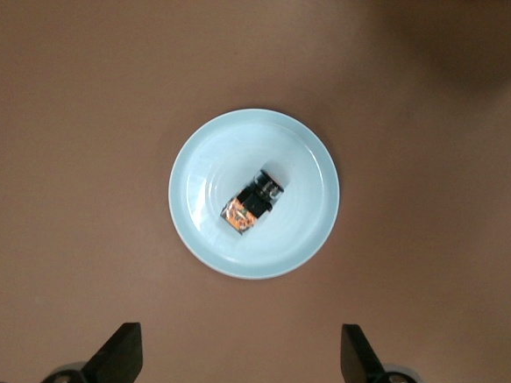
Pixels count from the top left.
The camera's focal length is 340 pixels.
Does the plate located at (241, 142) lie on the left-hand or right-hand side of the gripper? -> left
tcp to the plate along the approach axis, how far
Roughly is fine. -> 22 centimeters
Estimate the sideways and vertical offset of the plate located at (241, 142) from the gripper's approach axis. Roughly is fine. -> left 1 centimeter, then up 12 centimeters
